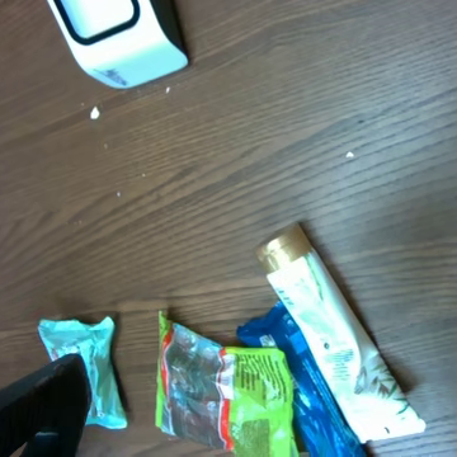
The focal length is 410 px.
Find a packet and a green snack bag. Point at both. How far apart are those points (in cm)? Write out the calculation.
Packet: at (70, 337), depth: about 44.0 cm
Green snack bag: at (222, 385), depth: about 38.4 cm
Offset across the image: about 17.5 cm
Depth offset = 44.0 - 38.4 = 5.6 cm
Straight-line distance = sqrt(offset across the image^2 + depth offset^2) = sqrt(17.5^2 + 5.6^2) = 18.4 cm
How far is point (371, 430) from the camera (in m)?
0.36
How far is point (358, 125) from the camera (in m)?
0.37
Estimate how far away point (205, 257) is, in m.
0.42
